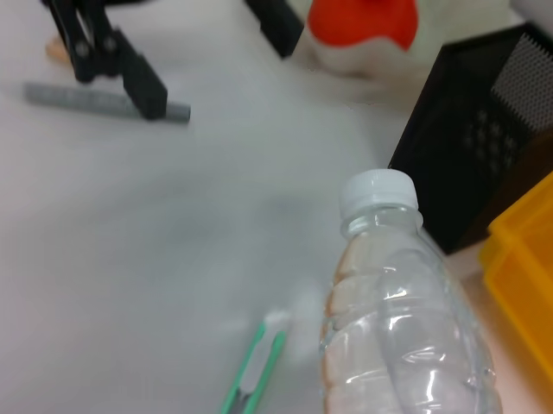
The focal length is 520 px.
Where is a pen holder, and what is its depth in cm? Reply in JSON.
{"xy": [476, 146], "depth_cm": 28.5}
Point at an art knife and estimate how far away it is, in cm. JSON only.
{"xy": [255, 370], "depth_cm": 26.6}
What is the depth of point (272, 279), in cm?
31.1
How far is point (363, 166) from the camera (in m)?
0.38
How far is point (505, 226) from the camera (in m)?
0.28
